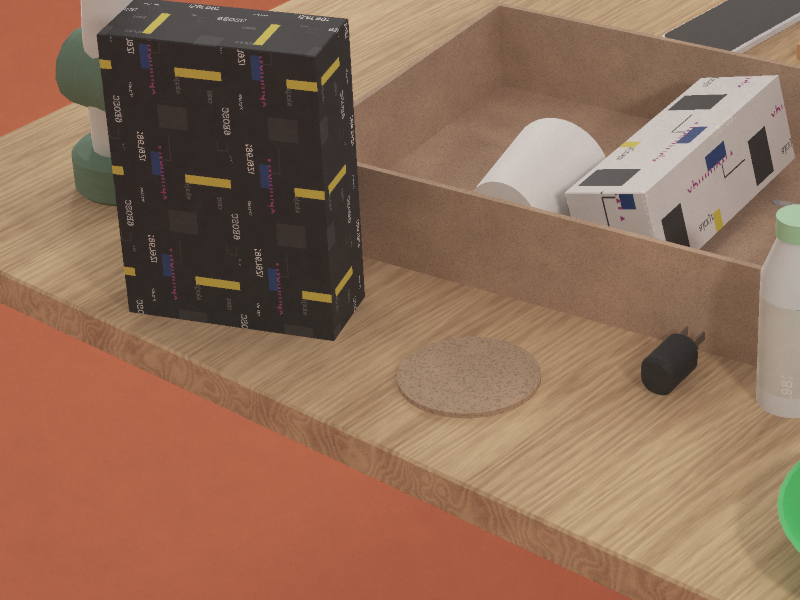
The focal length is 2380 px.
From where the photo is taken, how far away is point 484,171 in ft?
6.08

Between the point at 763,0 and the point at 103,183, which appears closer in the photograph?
the point at 103,183

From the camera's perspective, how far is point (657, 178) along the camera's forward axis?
5.427ft

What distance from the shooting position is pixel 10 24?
4.18m

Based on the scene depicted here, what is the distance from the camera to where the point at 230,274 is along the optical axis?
64.85 inches

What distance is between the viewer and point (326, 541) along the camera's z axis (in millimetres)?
2812

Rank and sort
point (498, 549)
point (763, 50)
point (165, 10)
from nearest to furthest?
point (165, 10), point (763, 50), point (498, 549)

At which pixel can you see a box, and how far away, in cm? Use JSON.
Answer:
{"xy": [691, 163], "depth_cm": 168.5}

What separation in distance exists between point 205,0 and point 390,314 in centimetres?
263.9

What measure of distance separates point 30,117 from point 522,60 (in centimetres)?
201.6

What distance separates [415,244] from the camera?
1715 mm

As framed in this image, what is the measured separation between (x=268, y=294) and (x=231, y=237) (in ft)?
0.16

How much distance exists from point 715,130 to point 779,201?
0.10m

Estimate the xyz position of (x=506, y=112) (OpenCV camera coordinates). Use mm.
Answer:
(87, -153, 1941)

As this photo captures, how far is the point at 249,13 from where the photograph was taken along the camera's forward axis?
1.60m

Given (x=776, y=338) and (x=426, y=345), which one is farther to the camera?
(x=426, y=345)

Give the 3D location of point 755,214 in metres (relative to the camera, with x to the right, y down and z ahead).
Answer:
(0.265, -0.064, 1.772)

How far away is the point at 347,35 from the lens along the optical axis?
159.1 cm

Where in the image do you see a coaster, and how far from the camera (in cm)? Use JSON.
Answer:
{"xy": [469, 377], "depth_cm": 159.2}
